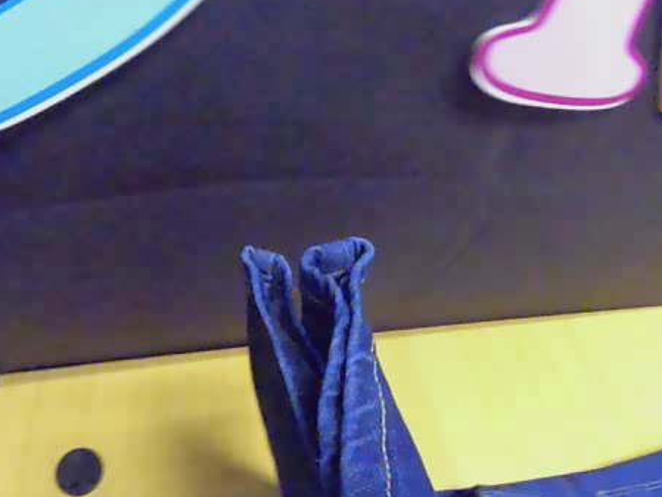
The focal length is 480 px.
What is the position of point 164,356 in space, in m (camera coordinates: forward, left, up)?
(0.502, 0.193, -0.125)

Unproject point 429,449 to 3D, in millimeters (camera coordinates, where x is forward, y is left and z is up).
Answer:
(394, -88, -211)

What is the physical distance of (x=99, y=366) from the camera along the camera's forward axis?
1.610 ft

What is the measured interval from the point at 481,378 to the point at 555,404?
0.088 m

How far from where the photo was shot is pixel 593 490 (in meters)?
0.327

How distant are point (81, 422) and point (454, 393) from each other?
0.404 m

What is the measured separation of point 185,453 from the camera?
39.6cm

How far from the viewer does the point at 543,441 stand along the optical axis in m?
0.394

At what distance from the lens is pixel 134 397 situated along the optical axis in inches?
17.75

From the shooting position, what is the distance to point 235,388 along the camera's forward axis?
460mm

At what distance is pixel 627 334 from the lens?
526 millimetres

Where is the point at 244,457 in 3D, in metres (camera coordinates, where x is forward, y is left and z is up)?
(0.392, 0.089, -0.211)

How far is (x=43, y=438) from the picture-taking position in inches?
15.86

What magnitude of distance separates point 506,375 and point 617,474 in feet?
0.571

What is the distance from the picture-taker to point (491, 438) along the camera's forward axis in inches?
15.77

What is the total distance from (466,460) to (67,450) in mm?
409
